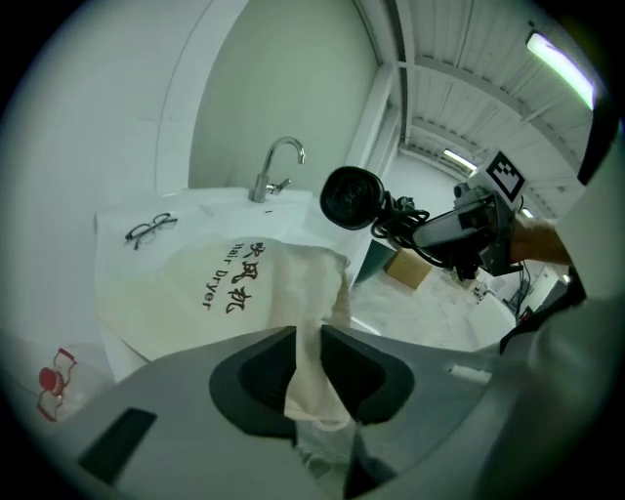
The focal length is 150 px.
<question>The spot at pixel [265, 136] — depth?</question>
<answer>Maybe 0.601 m.</answer>
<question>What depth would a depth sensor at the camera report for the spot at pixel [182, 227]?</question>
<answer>About 0.289 m.</answer>
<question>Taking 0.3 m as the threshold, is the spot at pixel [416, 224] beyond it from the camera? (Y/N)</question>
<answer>N</answer>
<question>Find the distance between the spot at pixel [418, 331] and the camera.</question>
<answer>Close to 1.395 m.</answer>
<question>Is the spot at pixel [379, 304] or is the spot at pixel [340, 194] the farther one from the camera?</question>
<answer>The spot at pixel [379, 304], by depth.</answer>
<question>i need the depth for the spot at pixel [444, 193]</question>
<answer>It's roughly 3.169 m from the lens.</answer>
